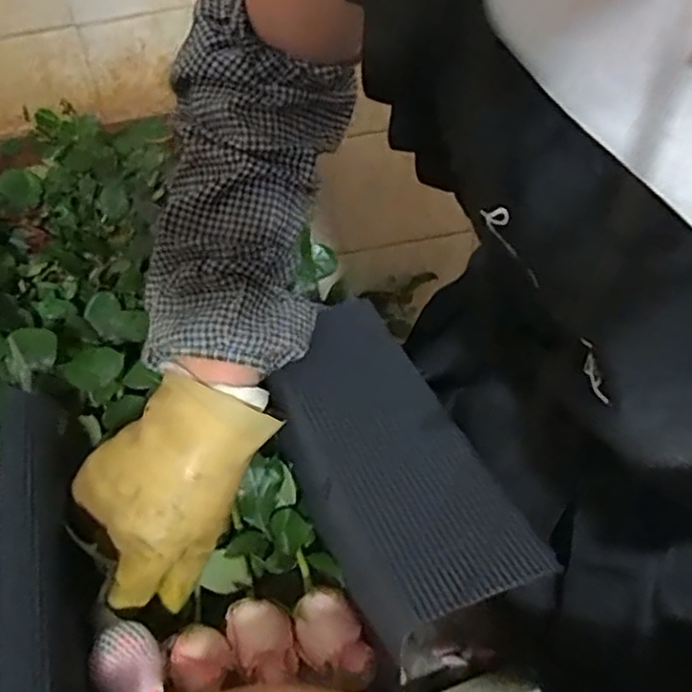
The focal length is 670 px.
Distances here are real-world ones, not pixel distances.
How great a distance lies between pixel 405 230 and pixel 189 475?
3.957ft

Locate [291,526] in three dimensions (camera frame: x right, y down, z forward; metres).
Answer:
(-0.037, 0.119, 0.441)

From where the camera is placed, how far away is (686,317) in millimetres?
191

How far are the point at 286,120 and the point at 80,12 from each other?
2.719ft

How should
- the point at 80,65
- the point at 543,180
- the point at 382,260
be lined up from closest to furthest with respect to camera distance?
the point at 543,180 < the point at 80,65 < the point at 382,260

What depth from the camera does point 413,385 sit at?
397 mm

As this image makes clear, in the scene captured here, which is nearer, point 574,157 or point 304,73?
point 574,157

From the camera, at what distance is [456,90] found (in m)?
0.266

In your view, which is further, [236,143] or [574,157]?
[236,143]

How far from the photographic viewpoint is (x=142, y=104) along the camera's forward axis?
3.673ft

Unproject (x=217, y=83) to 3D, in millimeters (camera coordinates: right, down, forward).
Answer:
(-76, -153, 388)

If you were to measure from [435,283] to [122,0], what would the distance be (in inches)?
32.72

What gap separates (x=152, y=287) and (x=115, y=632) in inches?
7.63

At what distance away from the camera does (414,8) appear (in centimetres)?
25.2

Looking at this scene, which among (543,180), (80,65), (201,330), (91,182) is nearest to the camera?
(543,180)

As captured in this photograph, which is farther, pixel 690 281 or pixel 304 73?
pixel 304 73

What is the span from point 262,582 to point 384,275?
111.9 centimetres

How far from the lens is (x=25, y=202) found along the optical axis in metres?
0.747

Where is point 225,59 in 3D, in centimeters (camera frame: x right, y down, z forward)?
(-7.0, -16.4, 38.3)

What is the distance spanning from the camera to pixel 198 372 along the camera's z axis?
1.224 feet

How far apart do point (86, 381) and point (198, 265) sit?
0.166 meters

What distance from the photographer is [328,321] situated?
1.382 ft

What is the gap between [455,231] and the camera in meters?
1.526
